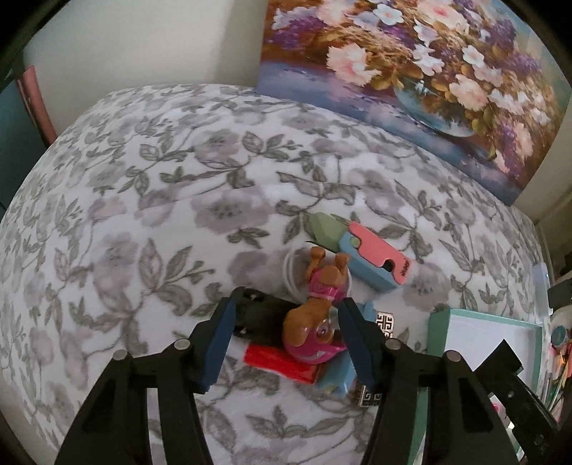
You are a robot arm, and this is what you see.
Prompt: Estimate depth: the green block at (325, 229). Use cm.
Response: 19.3

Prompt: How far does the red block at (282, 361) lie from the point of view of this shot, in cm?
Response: 13.1

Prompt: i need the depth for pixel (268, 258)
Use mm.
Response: 190

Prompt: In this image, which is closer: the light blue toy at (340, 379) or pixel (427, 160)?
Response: light blue toy at (340, 379)

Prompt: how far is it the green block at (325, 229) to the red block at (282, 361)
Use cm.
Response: 11.6

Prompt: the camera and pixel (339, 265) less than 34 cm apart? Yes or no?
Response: yes

